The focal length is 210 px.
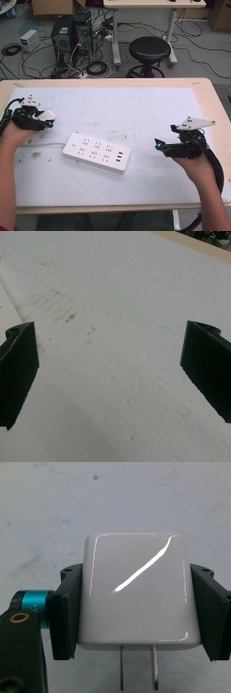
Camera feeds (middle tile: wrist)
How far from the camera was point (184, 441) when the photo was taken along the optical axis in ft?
0.617

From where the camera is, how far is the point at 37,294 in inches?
10.85

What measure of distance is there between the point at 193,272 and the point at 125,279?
4.30 inches

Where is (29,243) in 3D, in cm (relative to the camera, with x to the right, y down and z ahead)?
(-14.9, -17.8, 34.7)

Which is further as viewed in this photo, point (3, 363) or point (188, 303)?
point (188, 303)

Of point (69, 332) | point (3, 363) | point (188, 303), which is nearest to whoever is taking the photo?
point (3, 363)

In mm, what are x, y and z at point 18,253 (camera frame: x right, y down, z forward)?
(-159, -153, 328)

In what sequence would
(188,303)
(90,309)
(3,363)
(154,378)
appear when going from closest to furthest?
(3,363) → (154,378) → (90,309) → (188,303)

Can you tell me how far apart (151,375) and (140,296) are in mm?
122

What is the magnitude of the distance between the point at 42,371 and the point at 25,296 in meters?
0.119

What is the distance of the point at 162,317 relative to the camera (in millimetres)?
274

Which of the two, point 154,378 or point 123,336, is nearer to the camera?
point 154,378

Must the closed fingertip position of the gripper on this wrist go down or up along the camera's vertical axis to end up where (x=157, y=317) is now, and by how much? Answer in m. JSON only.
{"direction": "up", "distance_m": 0.044}

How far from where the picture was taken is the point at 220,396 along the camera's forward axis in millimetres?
90

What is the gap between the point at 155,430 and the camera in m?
0.190

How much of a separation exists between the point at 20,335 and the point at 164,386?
0.163m

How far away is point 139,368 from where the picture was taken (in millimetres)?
226

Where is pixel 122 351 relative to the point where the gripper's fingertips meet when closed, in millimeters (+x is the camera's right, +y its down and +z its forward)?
(11, -1, 123)

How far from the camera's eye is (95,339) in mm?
241

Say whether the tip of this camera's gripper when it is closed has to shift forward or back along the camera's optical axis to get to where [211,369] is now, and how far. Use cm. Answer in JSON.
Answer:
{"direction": "back", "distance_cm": 1.8}

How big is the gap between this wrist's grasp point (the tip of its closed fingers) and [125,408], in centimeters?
10.1

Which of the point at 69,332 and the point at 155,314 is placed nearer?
the point at 69,332

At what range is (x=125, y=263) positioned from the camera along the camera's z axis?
13.28 inches

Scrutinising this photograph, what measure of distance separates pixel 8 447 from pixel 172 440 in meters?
0.140

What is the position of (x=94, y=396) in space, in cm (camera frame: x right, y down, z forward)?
(-2.0, 4.8, 20.2)

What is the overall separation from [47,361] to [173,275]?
0.231 m

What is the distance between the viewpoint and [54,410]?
0.188m
